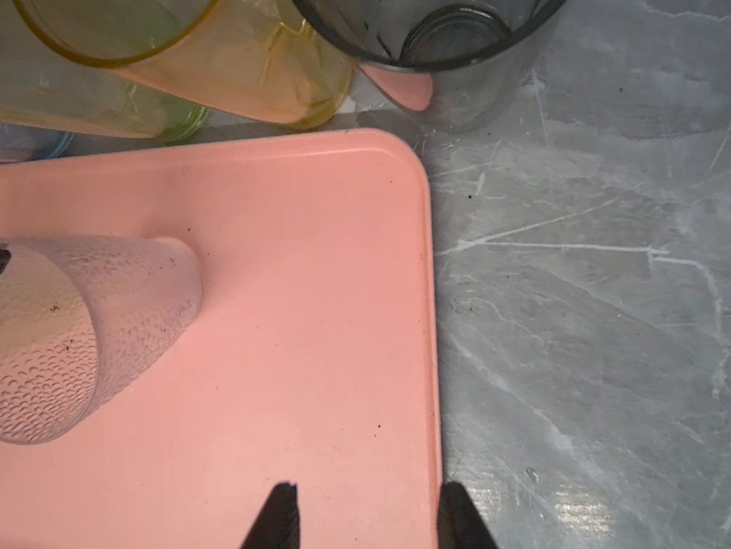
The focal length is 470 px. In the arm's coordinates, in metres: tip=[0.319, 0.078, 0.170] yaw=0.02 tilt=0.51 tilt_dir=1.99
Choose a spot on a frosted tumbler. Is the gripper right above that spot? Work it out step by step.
Frosted tumbler: pixel (59, 332)
Going straight down, the gripper lands at: (444, 347)
Gap right in the image ≈ -0.142 m
Gap up in the image ≈ 0.018 m
Image right, in the arm's axes = (cos(yaw), sin(yaw)) = (cos(0.02), sin(0.02)) = (1.000, 0.020)
Image up, in the arm's axes = (-sin(yaw), cos(yaw)) = (-0.020, 1.000)
Move = gap right · image right + gap up · image up = -0.142 · (1.000, 0.020) + 0.018 · (-0.020, 1.000) = (-0.142, 0.015) m
New position = tip + move = (0.319, 0.078) + (-0.142, 0.015) = (0.177, 0.093) m
Length of the move = √((-0.142)² + 0.015²) = 0.143 m
Lined up (within 0.02 m)? 0.143 ≥ 0.02, so no
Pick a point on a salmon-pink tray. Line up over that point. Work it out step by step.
Salmon-pink tray: pixel (87, 533)
Going straight down, the gripper lands at: (444, 347)
Gap right in the image ≈ -0.225 m
Gap up in the image ≈ -0.121 m
Image right, in the arm's axes = (cos(yaw), sin(yaw)) = (cos(0.02), sin(0.02)) = (1.000, 0.020)
Image up, in the arm's axes = (-sin(yaw), cos(yaw)) = (-0.020, 1.000)
Move = gap right · image right + gap up · image up = -0.225 · (1.000, 0.020) + (-0.121) · (-0.020, 1.000) = (-0.223, -0.126) m
New position = tip + move = (0.319, 0.078) + (-0.223, -0.126) = (0.096, -0.048) m
Length of the move = √((-0.223)² + (-0.126)²) = 0.256 m
Lined up already (within 0.02 m)? 0.256 ≥ 0.02, so no
